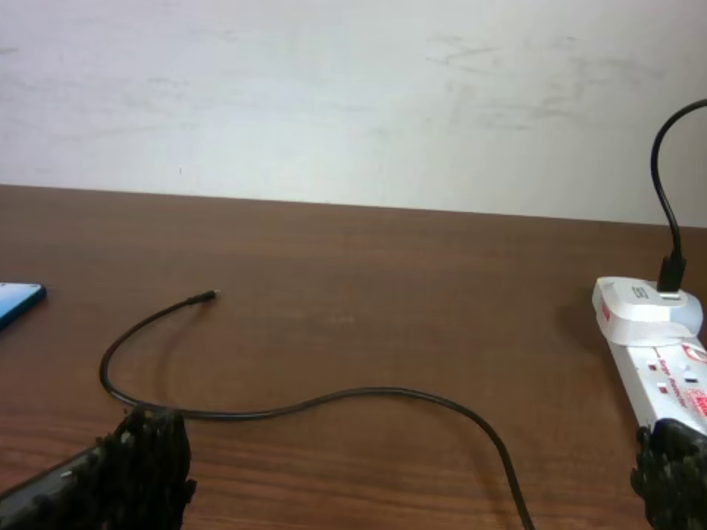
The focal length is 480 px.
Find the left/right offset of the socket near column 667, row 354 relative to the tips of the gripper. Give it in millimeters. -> right by 177 mm
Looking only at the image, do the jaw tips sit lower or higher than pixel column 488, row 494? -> higher
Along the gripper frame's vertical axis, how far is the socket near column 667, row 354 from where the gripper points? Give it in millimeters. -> down by 131 mm
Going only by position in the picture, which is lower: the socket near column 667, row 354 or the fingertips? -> the fingertips
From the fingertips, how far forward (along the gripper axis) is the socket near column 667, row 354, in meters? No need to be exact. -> approximately 0.21 m
